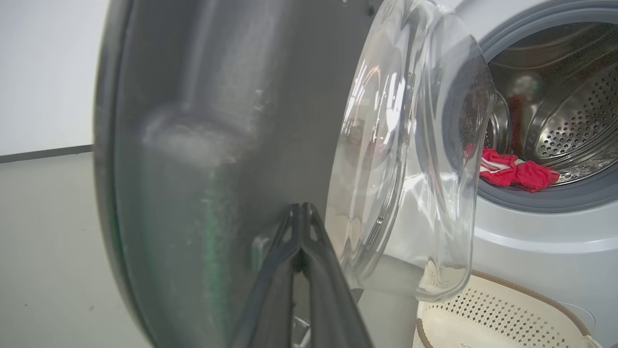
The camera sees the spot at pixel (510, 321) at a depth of 49.5 centimeters.
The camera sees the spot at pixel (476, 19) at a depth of 34.1 centimeters.
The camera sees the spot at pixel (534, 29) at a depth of 31.1 centimeters.
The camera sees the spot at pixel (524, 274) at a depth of 46.1 centimeters.
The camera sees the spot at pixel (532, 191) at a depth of 43.9 centimeters.
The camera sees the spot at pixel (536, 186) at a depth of 43.5 centimeters.
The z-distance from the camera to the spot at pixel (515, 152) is 66.9 centimeters.
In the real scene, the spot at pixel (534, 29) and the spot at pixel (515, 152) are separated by 47.3 centimeters, point to point.
